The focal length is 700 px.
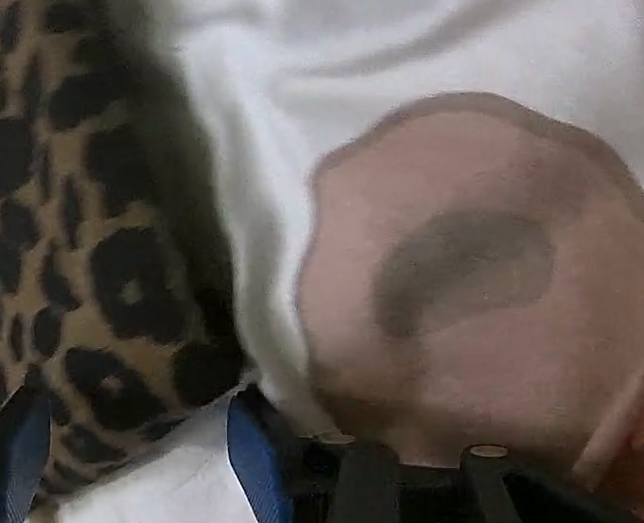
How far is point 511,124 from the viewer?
11.0 centimetres

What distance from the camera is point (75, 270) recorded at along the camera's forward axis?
0.507 ft

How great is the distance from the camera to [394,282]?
0.415ft

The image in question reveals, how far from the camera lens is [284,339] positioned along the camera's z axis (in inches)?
5.66

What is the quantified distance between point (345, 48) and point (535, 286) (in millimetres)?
56

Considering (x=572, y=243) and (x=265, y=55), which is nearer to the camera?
(x=572, y=243)

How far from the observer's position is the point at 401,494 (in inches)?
3.59

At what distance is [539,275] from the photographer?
11.2 centimetres

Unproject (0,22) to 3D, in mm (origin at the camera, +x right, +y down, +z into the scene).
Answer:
(-85, -66, 169)

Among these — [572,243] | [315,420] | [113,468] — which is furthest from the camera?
[113,468]

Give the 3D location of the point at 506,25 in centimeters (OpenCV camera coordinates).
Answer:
(3.1, -3.7, 10.8)

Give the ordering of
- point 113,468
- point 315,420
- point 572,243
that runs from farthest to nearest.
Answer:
point 113,468 → point 315,420 → point 572,243

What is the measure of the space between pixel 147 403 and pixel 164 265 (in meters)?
0.031

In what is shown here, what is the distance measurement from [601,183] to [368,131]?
0.044m

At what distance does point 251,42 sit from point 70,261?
0.213ft

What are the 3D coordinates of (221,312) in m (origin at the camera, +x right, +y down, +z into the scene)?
(-0.022, 0.011, 0.154)

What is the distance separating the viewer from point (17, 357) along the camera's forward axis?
6.73 inches

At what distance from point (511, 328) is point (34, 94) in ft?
0.406

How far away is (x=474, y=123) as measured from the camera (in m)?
0.114

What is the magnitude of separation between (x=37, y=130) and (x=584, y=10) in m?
0.127

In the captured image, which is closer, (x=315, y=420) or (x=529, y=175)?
(x=529, y=175)

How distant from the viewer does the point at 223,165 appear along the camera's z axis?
154 millimetres

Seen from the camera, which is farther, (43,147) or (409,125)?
(43,147)
